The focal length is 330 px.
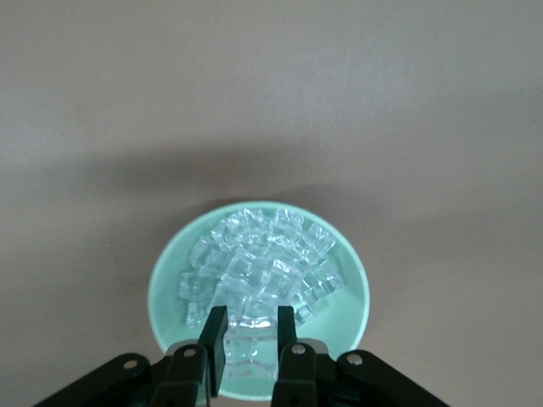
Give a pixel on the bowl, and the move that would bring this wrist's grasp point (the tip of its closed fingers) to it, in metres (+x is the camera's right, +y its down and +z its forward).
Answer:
(169, 284), offset (-0.056, -0.008, 0.047)

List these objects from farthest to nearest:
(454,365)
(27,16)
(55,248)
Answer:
1. (454,365)
2. (55,248)
3. (27,16)

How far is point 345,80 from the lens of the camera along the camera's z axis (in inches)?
8.74

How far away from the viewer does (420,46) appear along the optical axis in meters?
0.218

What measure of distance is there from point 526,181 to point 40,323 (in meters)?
0.390

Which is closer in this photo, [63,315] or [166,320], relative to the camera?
[166,320]

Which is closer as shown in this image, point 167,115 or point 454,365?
point 167,115

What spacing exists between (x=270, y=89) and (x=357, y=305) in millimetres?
153

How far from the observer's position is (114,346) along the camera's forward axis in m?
0.265

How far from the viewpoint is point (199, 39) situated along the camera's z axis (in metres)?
0.214

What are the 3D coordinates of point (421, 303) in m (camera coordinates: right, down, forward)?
(0.118, 0.079, 0.261)

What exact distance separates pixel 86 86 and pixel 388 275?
0.257m

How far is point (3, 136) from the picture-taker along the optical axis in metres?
0.226

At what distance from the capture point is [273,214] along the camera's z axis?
0.204 metres

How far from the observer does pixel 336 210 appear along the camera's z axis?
242 millimetres

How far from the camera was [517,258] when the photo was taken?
0.835 feet

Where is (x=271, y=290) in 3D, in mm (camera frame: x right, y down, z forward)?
(-1, 57, 217)

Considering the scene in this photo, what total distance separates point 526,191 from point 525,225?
0.027m
